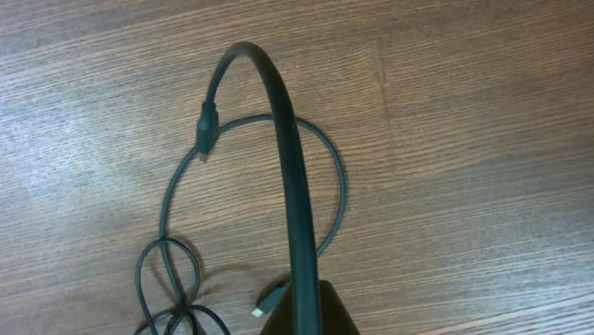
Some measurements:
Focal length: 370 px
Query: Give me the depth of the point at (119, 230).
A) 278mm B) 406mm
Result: A) 278mm
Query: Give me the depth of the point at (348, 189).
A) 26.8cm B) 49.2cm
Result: A) 26.8cm
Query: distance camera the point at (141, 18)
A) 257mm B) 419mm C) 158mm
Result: A) 257mm
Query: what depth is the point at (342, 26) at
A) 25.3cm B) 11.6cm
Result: A) 25.3cm
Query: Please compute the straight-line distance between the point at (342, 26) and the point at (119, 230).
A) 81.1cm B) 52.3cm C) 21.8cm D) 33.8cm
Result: C) 21.8cm
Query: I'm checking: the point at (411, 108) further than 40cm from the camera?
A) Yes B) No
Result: B) No
